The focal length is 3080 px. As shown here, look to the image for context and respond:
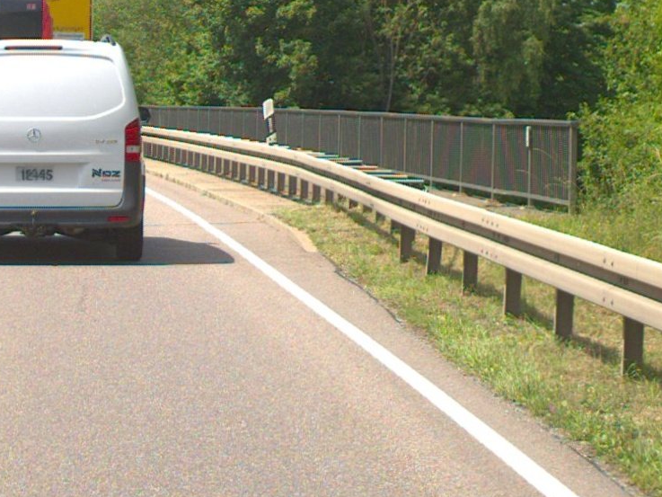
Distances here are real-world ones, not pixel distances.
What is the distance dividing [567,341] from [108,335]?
2.78 meters

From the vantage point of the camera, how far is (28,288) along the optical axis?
22421 millimetres

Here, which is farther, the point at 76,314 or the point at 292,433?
the point at 76,314

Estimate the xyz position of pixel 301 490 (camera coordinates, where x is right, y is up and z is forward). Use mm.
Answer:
(-112, -899, 11621)

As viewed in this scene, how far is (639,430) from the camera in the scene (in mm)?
13171

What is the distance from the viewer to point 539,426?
13860 millimetres

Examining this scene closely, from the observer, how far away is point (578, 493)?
11648 mm

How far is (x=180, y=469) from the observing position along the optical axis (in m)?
12.1

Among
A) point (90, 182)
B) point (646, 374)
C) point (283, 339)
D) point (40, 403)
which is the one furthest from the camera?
point (90, 182)

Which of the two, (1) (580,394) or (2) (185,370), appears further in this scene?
(2) (185,370)

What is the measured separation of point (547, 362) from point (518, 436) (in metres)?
2.24

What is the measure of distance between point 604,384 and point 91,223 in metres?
9.72

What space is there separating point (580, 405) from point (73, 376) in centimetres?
310

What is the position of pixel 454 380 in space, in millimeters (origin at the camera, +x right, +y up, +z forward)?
(636, -677, 15999)

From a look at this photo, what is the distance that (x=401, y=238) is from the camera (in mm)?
28228

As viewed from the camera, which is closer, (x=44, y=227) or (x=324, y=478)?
(x=324, y=478)

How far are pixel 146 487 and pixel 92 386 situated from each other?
383 centimetres

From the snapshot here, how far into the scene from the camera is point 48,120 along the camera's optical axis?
2468 centimetres

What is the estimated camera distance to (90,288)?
22517mm

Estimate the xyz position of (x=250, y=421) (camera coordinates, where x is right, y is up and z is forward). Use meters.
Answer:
(-0.36, -0.78, 13.93)

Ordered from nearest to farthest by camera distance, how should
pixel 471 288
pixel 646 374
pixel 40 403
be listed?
pixel 40 403
pixel 646 374
pixel 471 288

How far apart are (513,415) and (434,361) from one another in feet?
8.91

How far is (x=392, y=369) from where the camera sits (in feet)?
54.2
